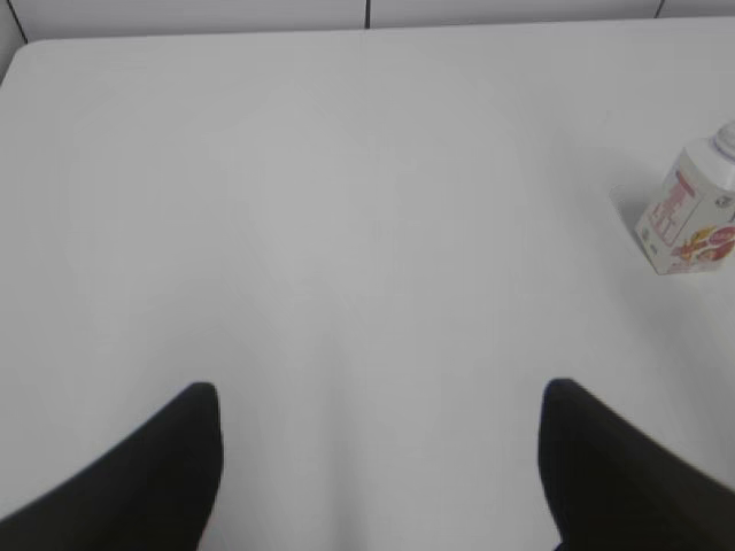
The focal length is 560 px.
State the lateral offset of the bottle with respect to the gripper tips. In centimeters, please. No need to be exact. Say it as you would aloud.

Twenty-three centimetres right.

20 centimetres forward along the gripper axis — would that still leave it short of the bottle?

Yes.

